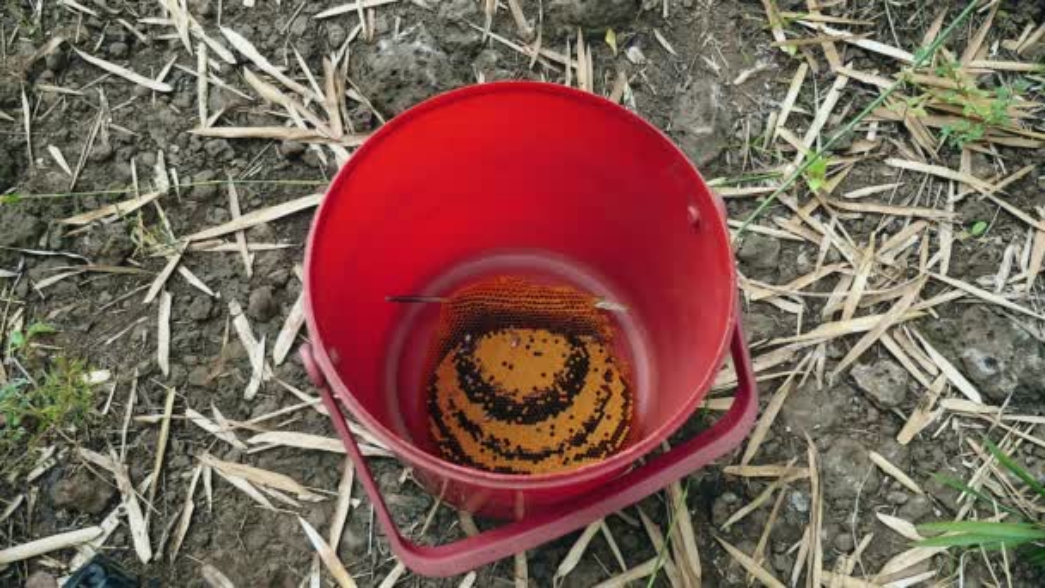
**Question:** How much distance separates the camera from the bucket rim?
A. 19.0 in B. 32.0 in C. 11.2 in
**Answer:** B.

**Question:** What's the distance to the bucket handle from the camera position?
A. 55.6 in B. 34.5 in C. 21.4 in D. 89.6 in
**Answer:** B.

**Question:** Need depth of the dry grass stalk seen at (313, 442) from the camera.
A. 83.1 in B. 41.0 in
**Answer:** B.

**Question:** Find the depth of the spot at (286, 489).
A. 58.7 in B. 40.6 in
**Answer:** B.

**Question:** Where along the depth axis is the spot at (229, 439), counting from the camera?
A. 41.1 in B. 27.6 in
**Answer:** A.

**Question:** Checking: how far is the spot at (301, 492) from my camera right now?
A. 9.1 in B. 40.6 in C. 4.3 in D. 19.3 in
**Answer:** B.

